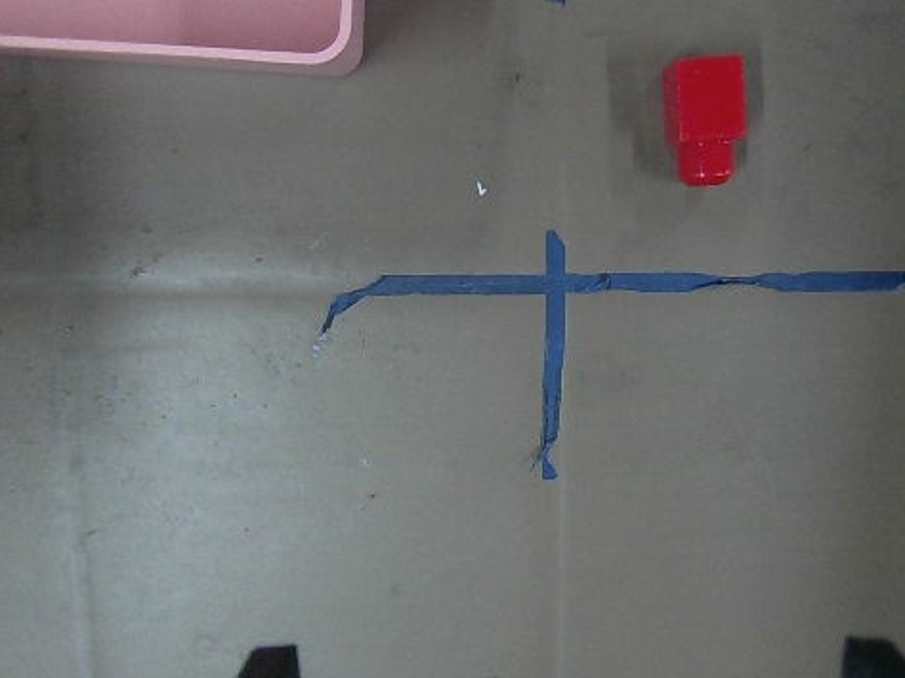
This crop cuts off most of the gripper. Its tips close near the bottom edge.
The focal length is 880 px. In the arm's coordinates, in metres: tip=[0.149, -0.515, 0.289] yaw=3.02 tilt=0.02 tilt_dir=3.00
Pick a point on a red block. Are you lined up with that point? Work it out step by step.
Red block: at (707, 88)
Where the gripper would land: (517, 401)
Offset right in the image ≈ 0.089 m
Offset up in the image ≈ 0.149 m
Image right, in the arm's axes = (cos(yaw), sin(yaw)) = (cos(3.02), sin(3.02)) = (-0.993, 0.121)
Image up, in the arm's axes = (-sin(yaw), cos(yaw)) = (-0.121, -0.993)
Move = offset right × image right + offset up × image up = 0.089 × (-0.993, 0.121) + 0.149 × (-0.121, -0.993) = (-0.106, -0.137) m
Target = tip + move = (0.149, -0.515) + (-0.106, -0.137) = (0.043, -0.652) m
Length of the move = √((-0.106)² + (-0.137)²) = 0.173 m
Lined up (within 0.02 m)? 0.173 ≥ 0.02, so no
